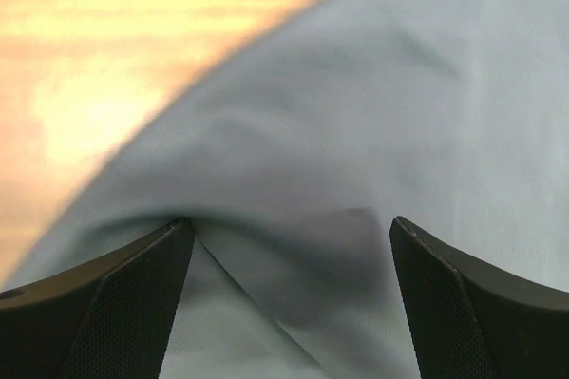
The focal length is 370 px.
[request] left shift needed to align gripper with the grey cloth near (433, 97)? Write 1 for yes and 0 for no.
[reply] 0
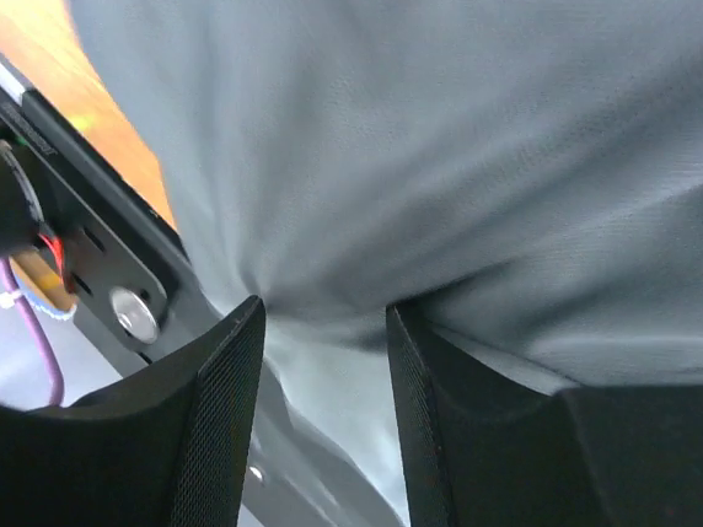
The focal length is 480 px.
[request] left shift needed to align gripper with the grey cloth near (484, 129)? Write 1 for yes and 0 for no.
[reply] 0
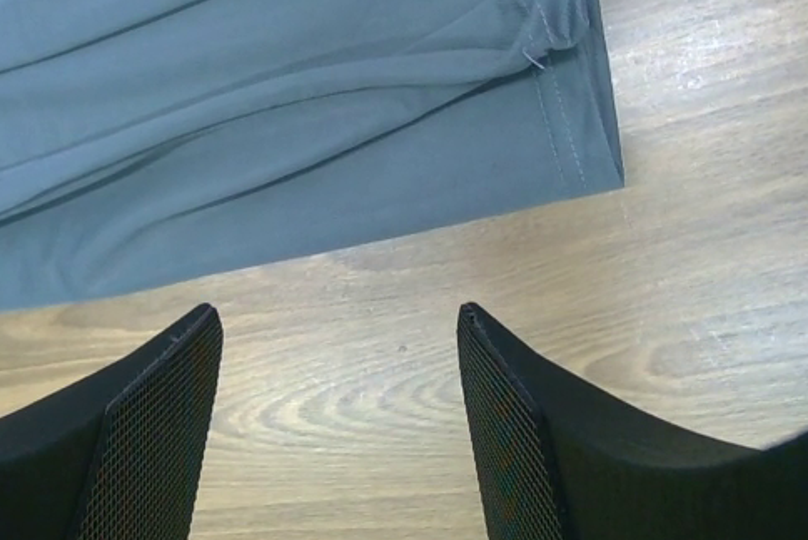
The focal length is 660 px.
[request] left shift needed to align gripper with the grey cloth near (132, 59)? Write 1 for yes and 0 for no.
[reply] 1
